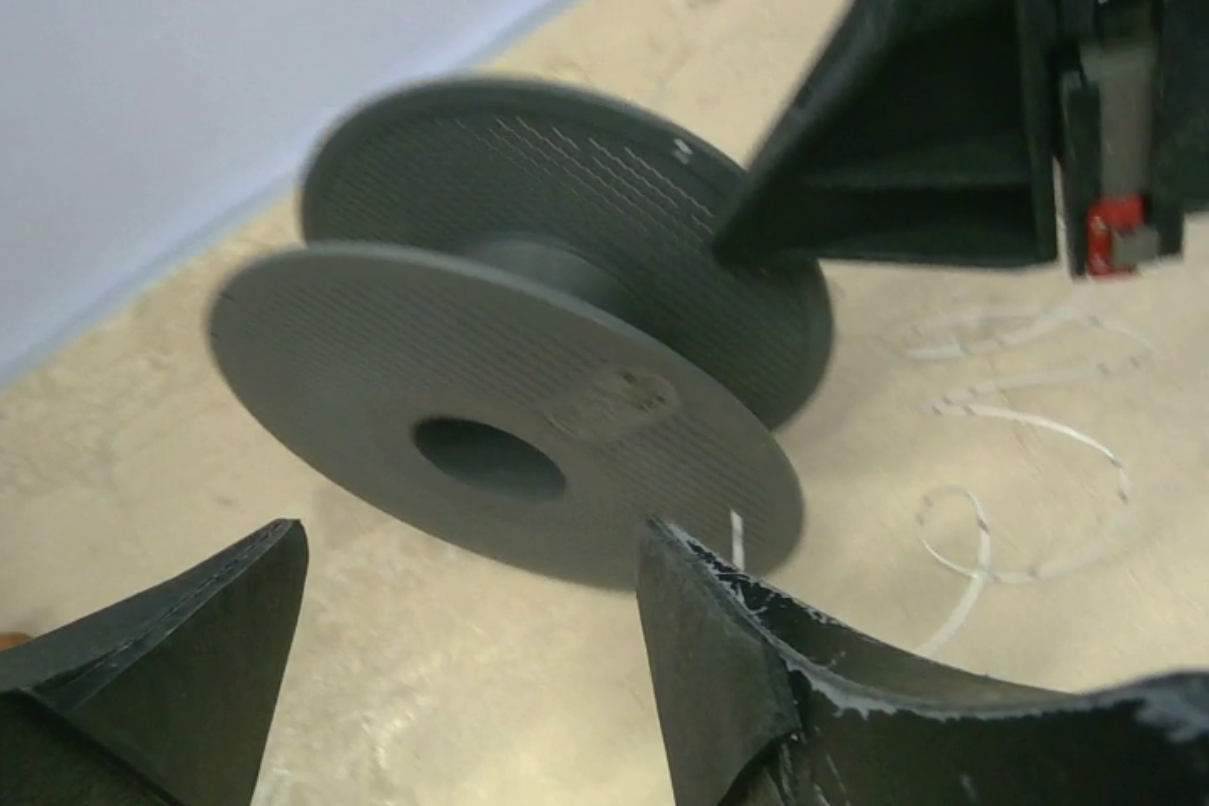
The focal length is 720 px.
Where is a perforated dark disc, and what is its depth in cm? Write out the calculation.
Position in the image: (474, 160)
Edges: (344, 122), (831, 319)
Span in the image = √((831 - 344)² + (319 - 122)²) = 525 px
True span ≈ 15.8 cm
Depth = focal length · true span / span in the image = 720 · 15.8 / 525 = 21.7 cm
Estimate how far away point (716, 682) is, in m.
0.095
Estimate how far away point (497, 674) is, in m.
0.317
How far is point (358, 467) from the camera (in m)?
0.256
